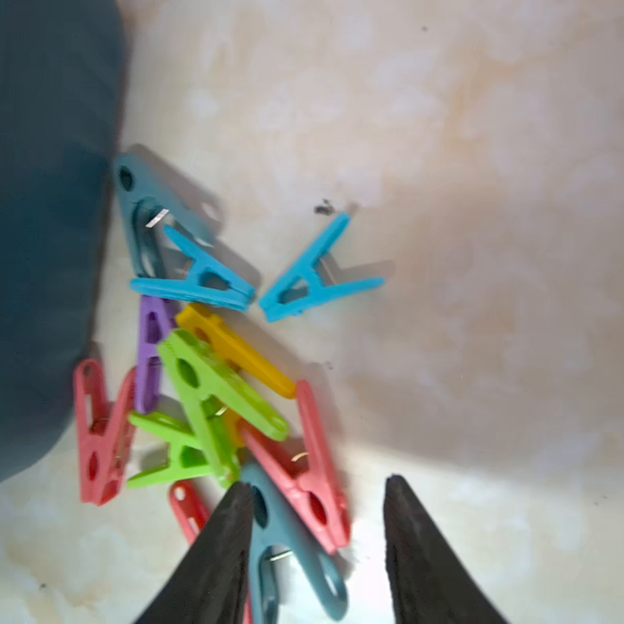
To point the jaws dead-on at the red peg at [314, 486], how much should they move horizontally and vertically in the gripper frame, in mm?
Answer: left 3 mm, down 25 mm
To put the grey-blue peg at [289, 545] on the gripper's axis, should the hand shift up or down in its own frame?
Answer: down
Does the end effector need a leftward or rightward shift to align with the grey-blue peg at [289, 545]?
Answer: left
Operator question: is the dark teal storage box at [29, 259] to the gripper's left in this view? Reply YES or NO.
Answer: YES
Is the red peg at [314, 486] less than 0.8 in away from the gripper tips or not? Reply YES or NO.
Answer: NO
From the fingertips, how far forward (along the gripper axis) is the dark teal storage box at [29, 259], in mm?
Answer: 51 mm
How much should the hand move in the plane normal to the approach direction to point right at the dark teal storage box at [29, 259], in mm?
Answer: left 101 mm, up 47 mm
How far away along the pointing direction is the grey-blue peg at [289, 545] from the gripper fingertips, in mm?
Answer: 15 mm
